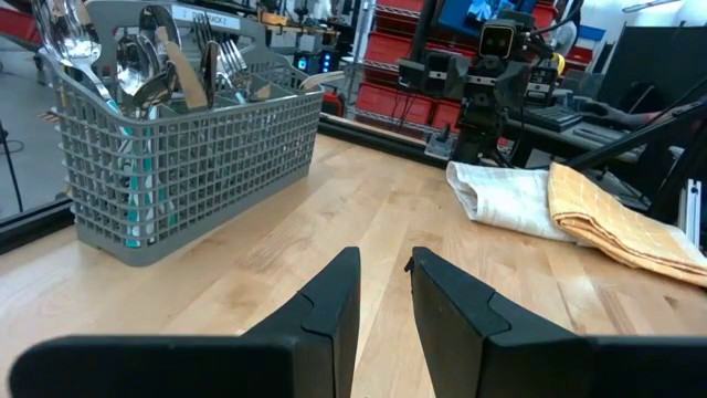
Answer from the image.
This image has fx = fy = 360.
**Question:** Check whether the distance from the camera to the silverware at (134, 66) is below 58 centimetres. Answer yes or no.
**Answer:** yes

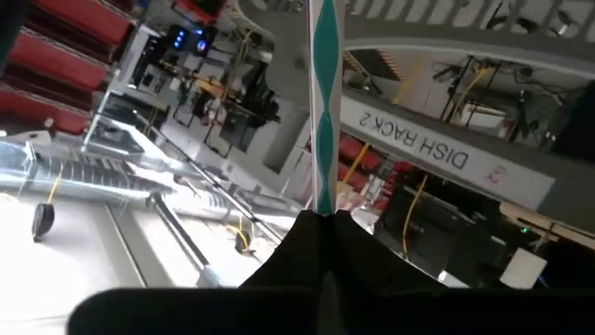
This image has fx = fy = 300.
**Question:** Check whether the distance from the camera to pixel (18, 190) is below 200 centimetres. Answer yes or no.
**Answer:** no

